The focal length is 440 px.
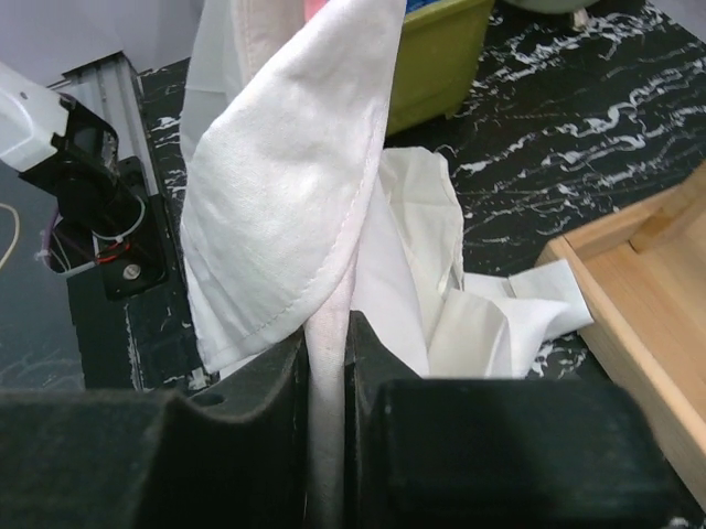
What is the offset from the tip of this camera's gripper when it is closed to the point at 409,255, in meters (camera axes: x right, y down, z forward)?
(0.064, -0.030, 0.285)

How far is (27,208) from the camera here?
1.790 feet

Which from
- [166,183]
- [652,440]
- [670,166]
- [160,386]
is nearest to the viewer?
[652,440]

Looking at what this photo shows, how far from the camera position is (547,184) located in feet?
1.568

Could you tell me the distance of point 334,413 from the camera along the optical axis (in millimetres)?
104

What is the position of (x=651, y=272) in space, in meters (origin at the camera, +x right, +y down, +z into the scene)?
(0.286, 0.004, 0.413)

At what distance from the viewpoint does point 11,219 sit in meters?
0.539

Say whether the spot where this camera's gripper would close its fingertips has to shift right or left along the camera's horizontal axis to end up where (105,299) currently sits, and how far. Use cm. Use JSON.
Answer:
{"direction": "left", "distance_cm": 26.4}

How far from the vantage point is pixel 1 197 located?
560 mm

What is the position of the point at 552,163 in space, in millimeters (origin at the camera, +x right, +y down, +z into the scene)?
(225, -119, 490)

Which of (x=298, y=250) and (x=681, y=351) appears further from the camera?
(x=681, y=351)

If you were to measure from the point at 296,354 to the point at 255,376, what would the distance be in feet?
0.049

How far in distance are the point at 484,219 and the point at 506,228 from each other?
0.081 feet

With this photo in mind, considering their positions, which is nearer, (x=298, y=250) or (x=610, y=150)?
(x=298, y=250)

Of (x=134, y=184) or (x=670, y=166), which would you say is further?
(x=134, y=184)

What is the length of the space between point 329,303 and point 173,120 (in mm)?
573

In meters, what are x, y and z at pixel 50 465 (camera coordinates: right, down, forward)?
(-0.021, 0.014, 0.029)

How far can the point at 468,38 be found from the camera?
0.423 m

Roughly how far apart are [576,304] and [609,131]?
0.862ft

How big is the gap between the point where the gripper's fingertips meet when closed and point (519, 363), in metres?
0.238

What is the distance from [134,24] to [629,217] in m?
0.695

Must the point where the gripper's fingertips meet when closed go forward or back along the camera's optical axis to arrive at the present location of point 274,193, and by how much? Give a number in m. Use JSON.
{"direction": "back", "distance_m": 0.037}

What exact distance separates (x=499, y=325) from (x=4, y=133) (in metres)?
0.422

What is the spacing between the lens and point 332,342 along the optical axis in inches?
4.37

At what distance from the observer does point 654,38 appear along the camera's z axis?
56.3 centimetres

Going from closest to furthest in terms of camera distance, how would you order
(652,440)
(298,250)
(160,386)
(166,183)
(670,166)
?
(652,440), (298,250), (160,386), (670,166), (166,183)

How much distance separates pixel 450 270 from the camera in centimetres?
42.4
